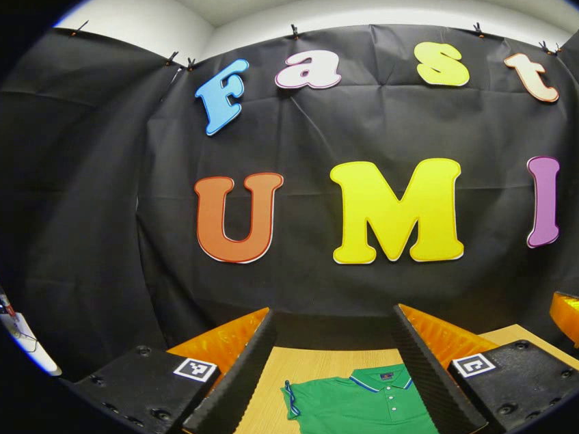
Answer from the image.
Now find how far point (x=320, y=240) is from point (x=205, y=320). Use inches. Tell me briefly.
About 19.6 in apart.
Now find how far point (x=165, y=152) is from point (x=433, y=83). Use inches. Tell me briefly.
About 33.5 in apart.
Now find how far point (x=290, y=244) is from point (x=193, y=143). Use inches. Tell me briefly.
About 18.5 in apart.
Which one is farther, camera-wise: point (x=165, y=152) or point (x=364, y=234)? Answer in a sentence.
Point (x=165, y=152) is further.
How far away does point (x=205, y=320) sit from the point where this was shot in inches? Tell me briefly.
Close to 23.8 in.
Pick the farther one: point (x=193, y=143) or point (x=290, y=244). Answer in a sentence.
The more distant is point (x=193, y=143).
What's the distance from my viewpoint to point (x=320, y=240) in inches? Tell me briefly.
Estimated at 20.0 in.
